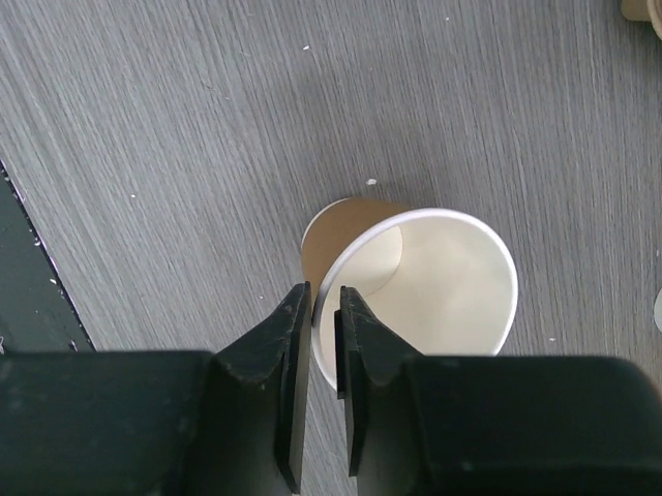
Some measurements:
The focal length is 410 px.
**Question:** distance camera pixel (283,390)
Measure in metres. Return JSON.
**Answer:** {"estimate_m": 0.070}

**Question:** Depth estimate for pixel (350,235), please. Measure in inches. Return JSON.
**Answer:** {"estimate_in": 6.0}

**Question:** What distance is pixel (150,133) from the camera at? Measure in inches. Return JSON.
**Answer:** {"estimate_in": 8.6}

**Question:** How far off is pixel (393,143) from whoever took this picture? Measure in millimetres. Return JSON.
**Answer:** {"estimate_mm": 233}

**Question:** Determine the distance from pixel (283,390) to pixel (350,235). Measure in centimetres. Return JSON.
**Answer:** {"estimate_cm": 8.7}

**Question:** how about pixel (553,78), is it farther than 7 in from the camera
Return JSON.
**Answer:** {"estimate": true}

